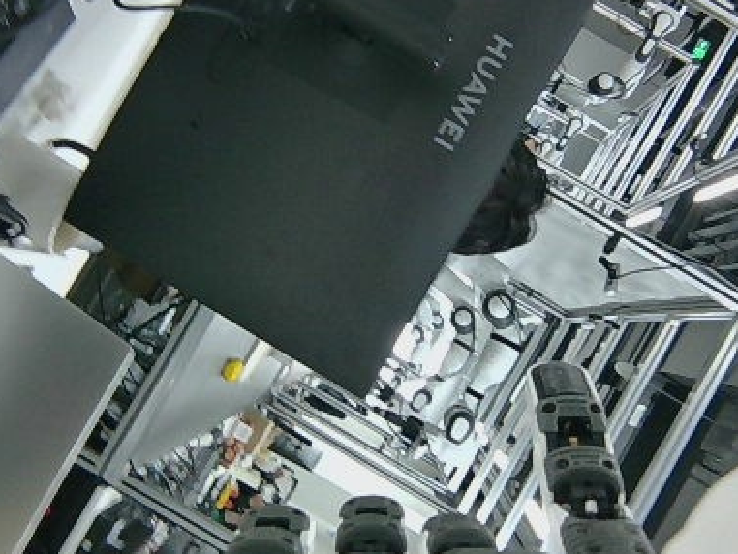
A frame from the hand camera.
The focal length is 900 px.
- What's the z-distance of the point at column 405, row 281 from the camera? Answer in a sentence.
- Relative to the camera, the point at column 405, row 281 sits at a depth of 29.4 inches.
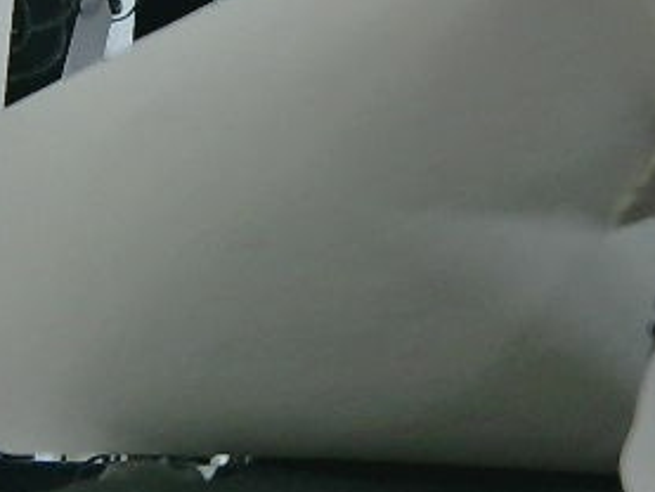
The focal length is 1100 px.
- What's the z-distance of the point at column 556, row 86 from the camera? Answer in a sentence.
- Relative to the camera, the point at column 556, row 86 sits at a depth of 4.0 inches.
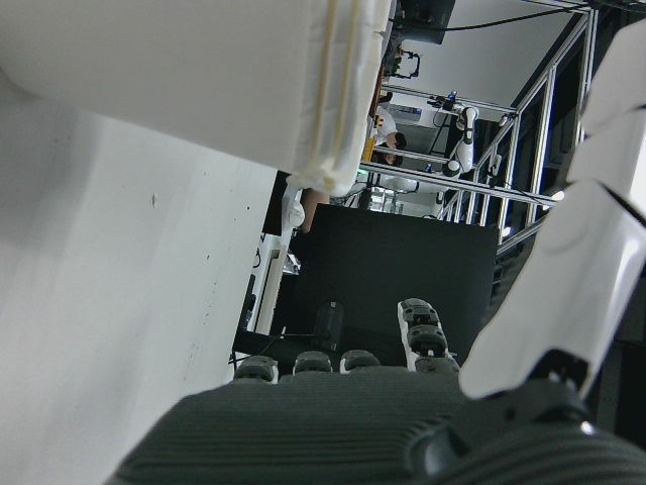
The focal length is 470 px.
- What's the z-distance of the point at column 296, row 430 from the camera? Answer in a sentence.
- Relative to the camera, the point at column 296, row 430 sits at a depth of 3.2 inches.
